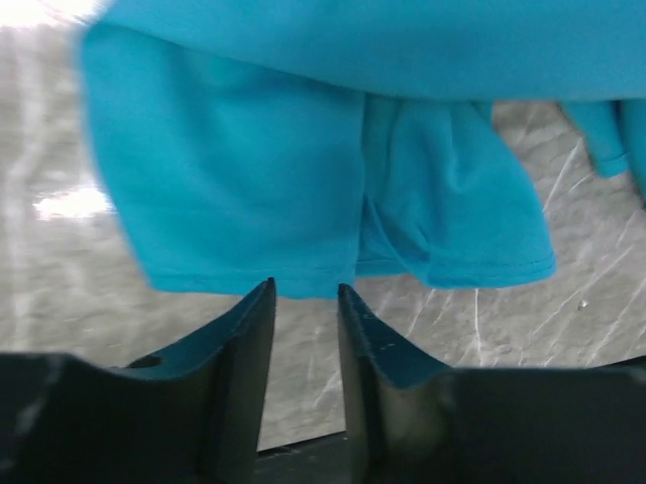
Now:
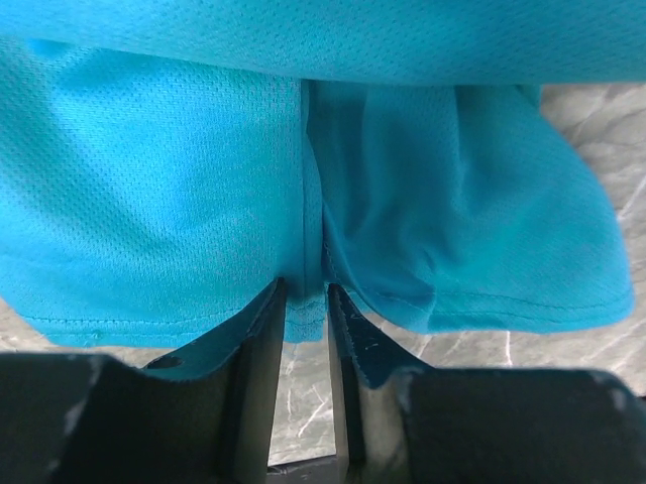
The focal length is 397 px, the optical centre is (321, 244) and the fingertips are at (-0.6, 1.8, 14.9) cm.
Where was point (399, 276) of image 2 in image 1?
[407, 244]
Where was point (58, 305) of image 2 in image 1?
[176, 253]
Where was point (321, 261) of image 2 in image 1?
[360, 224]
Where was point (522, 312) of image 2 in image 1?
[488, 272]
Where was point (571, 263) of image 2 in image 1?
[517, 232]
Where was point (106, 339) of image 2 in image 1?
[200, 286]
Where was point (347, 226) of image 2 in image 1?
[379, 201]
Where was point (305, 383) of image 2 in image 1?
[326, 350]
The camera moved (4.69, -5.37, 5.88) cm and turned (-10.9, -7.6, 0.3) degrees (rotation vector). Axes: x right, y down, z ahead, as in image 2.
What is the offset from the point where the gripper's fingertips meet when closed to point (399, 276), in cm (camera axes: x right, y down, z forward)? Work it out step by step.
Match in image 1: (407, 244)
Lens distortion: small
Corrected for the turn = (407, 244) rotated by (10.9, 7.6, -0.3) degrees = (466, 165)
Disparity in y = 165 − 276 = -111 px
Pixels from centre = 165 − 244 = -79 px
Depth = (focal length × move down − pixels from centre × move ahead) / disparity = (397 × (-5.37) − (-79) × 5.88) / (-111) = (-2131.89 − (-464.52)) / (-111) = -1667.37 / (-111) = 15.0 cm
Right of the camera = (x − centre x) × depth / focal length = (399 − 321) × 15.0 / 397 = 2.9 cm
Down from the camera = (y − centre y) × depth / focal length = (276 − 244) × 15.0 / 397 = 1.2 cm
From the fingertips = (right, down, depth) − fingertips = (2.9, 1.2, 15.0) − (-0.6, 1.8, 14.9) = (3.5, -0.6, 0.1) cm
Is that point where the fingertips would close? maybe
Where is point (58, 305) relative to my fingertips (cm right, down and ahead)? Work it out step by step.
Match in image 1: (176, 253)
Lens distortion: small
Corrected for the turn = (176, 253) rotated by (10.9, 7.6, -0.3) degrees = (232, 178)
Disparity in x = 232 − 58 = 174 px
Pixels from centre = 232 − 321 = -89 px
Depth = (focal length × move right − pixels from centre × move ahead) / disparity = (397 × 4.69 − (-89) × 5.88) / 174 = (1861.93 − (-523.32)) / 174 = 2385.25 / 174 = 13.7 cm
Right of the camera = (x − centre x) × depth / focal length = (58 − 321) × 13.7 / 397 = -9.1 cm
Down from the camera = (y − centre y) × depth / focal length = (305 − 244) × 13.7 / 397 = 2.1 cm
From the fingertips = (right, down, depth) − fingertips = (-9.1, 2.1, 13.7) − (-0.6, 1.8, 14.9) = (-8.5, 0.3, -1.2) cm
Is that point where the fingertips would close? no
